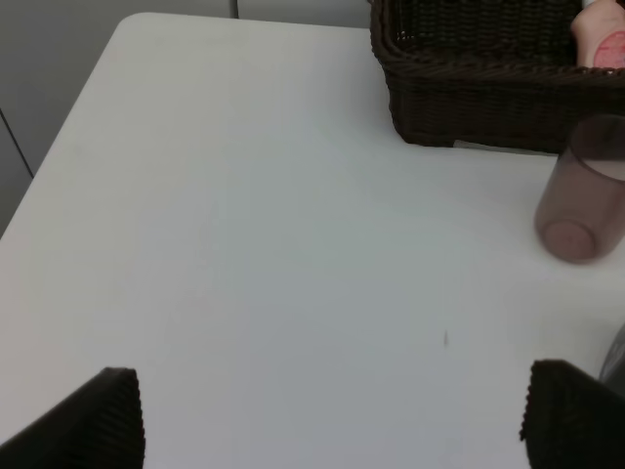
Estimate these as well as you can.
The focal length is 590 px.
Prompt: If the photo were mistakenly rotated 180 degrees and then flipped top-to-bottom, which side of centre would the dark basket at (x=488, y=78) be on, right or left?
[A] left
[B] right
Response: [A]

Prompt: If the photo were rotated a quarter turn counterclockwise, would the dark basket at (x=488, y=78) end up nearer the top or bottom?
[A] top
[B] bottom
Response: [A]

